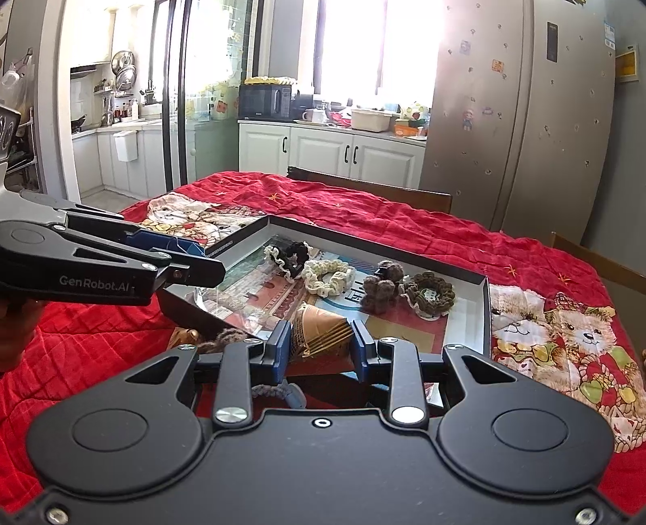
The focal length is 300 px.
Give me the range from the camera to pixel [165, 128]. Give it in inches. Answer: 63.1
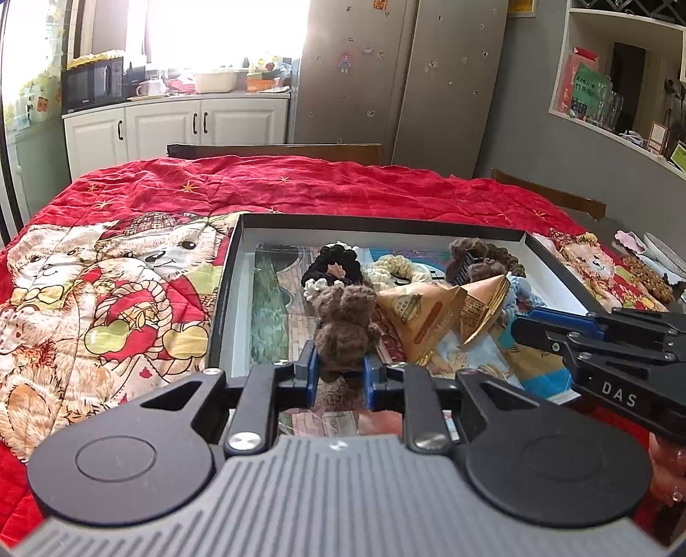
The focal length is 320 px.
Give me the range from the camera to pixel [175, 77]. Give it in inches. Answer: 57.1
